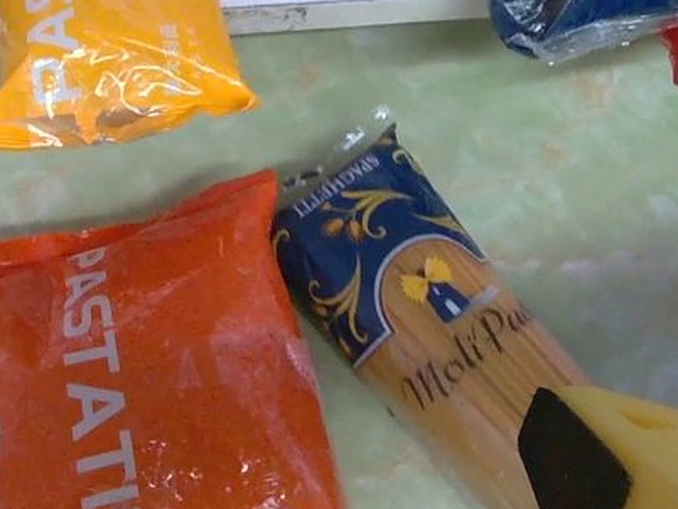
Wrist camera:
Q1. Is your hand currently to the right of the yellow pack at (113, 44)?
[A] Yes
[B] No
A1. A

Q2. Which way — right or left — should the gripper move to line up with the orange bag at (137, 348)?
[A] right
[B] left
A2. B

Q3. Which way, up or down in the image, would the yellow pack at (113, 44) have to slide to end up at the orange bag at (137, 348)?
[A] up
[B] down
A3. B

